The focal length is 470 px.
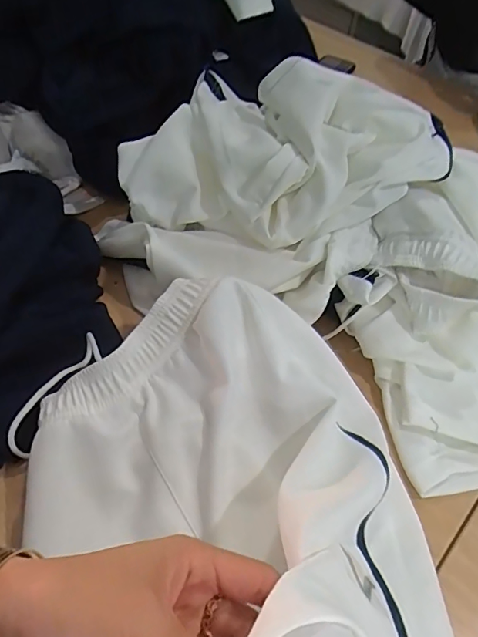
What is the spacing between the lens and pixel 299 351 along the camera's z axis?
42.9 centimetres

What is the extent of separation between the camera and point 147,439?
38.8cm

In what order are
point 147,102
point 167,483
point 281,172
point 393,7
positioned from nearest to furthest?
point 167,483, point 281,172, point 147,102, point 393,7

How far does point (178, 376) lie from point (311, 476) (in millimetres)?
147

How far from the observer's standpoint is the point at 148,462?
0.384m

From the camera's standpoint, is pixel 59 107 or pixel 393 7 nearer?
pixel 59 107

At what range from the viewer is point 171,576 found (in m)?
0.210

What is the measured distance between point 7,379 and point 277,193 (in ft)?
1.056

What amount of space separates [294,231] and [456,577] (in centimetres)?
34.1

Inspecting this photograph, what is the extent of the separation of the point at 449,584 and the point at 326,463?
0.498ft

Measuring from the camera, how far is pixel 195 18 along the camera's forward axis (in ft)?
1.847

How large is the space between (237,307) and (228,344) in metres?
0.036

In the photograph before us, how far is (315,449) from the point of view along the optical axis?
0.369 metres

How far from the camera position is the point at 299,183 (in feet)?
1.558

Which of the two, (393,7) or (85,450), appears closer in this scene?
(85,450)

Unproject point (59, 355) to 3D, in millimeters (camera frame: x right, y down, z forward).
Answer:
(-181, 38, 470)

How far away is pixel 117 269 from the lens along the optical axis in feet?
1.870

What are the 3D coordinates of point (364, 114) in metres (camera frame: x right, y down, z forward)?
(0.127, -0.206, 0.470)

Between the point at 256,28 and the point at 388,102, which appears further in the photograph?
the point at 256,28

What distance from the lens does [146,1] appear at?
1.861 feet

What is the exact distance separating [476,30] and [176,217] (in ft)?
2.773

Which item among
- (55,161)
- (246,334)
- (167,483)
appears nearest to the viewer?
(167,483)

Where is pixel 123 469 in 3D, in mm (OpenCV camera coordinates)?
(-94, 123, 380)
